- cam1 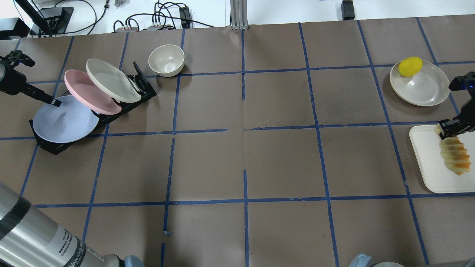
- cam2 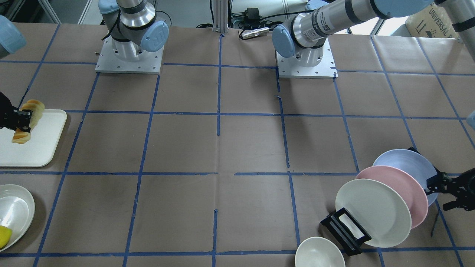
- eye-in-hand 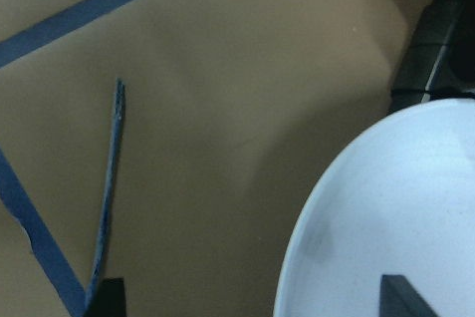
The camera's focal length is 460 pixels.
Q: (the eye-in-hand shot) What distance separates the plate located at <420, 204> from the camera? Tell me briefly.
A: Depth: 19.7 cm.
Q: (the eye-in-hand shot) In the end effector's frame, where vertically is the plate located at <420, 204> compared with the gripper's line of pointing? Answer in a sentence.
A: Moving 2.0 cm up aligns it.
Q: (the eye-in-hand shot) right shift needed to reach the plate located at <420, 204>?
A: Yes
